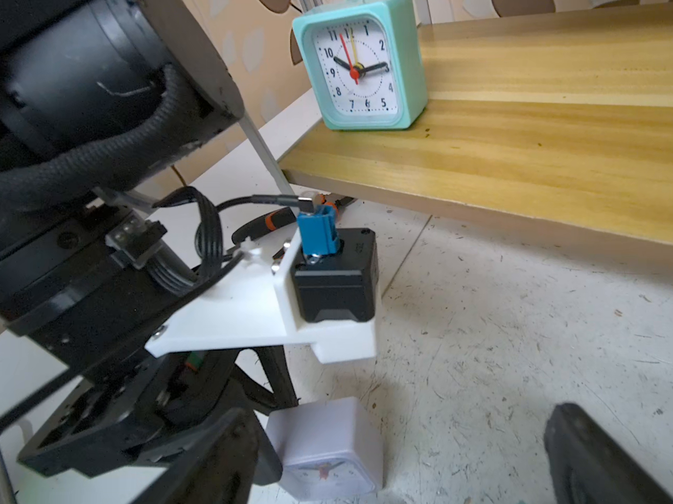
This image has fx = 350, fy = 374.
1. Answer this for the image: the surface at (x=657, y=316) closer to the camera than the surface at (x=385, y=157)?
No
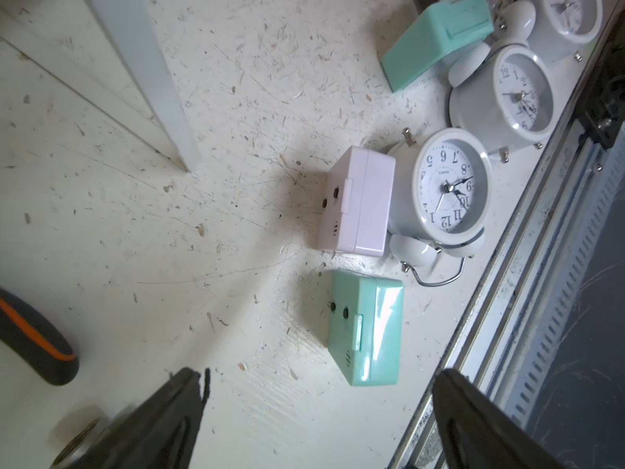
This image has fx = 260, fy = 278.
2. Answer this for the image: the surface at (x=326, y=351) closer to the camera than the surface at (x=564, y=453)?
Yes
